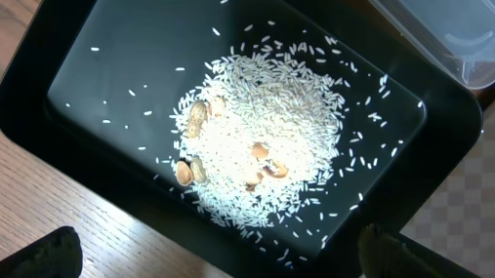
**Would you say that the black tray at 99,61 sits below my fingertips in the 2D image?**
no

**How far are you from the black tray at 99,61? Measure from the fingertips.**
approx. 18.4 cm

